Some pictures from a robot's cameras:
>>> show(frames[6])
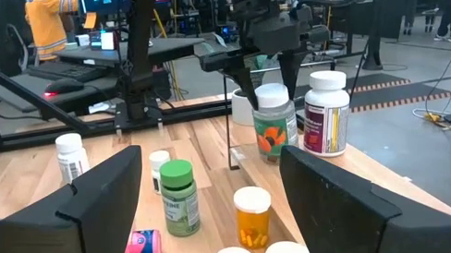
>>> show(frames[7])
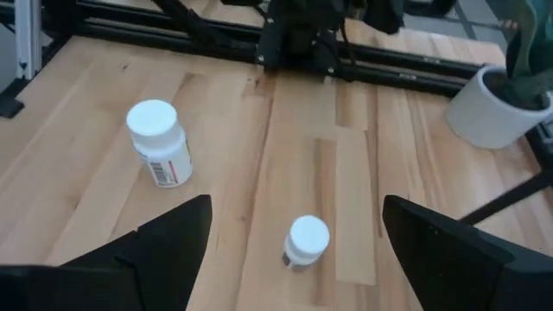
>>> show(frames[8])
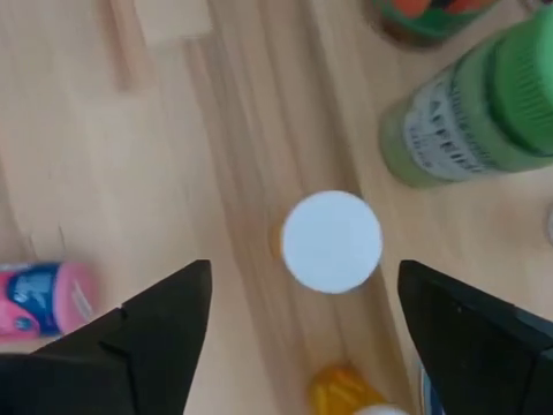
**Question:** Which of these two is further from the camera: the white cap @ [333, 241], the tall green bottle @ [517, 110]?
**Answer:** white cap

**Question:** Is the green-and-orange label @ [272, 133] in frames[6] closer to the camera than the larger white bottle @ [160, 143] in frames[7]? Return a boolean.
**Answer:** False

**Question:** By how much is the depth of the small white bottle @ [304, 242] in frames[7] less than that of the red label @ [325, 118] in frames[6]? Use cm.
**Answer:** 22.7

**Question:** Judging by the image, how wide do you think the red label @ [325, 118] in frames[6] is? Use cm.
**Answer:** 6.1

